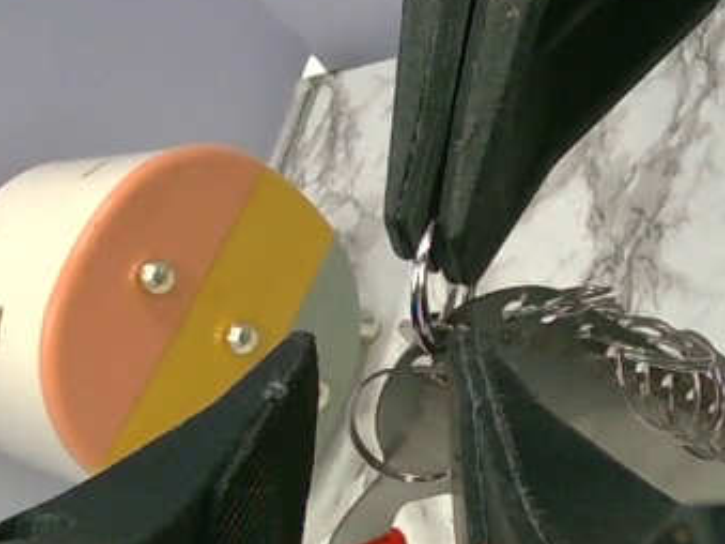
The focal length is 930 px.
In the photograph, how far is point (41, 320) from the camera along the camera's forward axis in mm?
528

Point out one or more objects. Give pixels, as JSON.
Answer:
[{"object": "silvery strip", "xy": [711, 397]}, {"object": "keyring", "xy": [422, 298]}]

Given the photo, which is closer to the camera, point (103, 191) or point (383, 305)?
point (103, 191)

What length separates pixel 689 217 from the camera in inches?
23.99

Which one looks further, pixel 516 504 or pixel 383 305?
pixel 383 305

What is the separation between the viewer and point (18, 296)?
0.553m

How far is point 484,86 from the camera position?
0.134 metres

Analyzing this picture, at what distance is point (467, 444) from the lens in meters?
0.109

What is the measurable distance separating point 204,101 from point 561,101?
2.527 ft

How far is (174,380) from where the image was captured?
0.573m

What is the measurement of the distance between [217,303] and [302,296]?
0.237 ft

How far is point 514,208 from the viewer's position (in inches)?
5.86

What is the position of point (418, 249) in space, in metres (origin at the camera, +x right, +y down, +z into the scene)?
(0.009, -0.004, 0.144)

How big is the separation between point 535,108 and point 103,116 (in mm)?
701

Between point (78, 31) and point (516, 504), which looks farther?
point (78, 31)

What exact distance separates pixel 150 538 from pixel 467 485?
0.158 feet

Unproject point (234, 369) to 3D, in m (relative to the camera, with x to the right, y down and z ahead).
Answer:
(-0.081, 0.062, 0.603)

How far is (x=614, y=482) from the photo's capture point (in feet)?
0.277
